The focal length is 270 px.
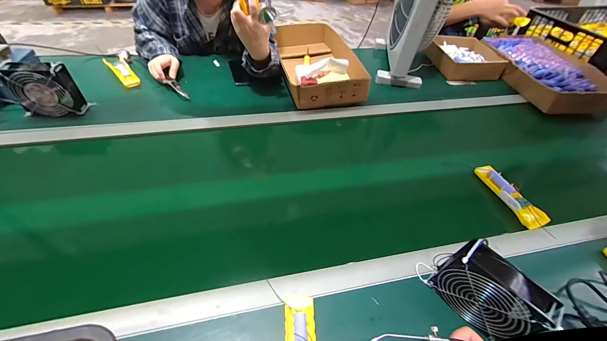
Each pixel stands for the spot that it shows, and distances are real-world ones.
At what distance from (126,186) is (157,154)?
0.426ft

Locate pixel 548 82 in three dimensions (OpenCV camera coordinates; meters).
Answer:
(0.755, -0.270, 0.838)

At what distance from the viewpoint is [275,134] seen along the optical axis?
843 millimetres

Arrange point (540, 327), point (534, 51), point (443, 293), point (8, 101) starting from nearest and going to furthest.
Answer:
point (540, 327) < point (443, 293) < point (8, 101) < point (534, 51)

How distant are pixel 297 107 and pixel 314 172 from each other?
21.0cm

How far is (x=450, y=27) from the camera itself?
1282mm

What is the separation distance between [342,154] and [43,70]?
0.731 m

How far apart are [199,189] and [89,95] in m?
0.379

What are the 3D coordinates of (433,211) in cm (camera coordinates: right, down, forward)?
(32.5, 10.4, 68.0)

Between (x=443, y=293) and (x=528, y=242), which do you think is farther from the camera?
(x=528, y=242)

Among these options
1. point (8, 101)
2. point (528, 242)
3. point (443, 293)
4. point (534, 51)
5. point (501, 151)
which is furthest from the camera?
point (501, 151)

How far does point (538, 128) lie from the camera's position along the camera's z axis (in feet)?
2.870

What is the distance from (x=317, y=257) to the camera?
0.869 metres

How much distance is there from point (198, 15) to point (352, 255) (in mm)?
874

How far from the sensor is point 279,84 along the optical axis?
0.846m

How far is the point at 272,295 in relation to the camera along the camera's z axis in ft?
1.355

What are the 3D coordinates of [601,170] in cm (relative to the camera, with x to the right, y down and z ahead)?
(100.7, 0.1, 91.8)

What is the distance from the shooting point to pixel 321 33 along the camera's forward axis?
0.994 meters

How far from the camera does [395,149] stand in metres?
1.821

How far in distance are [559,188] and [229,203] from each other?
131.5cm

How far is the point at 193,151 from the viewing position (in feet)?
2.720

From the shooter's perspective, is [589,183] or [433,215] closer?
[433,215]

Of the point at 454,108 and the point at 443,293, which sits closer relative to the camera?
the point at 443,293
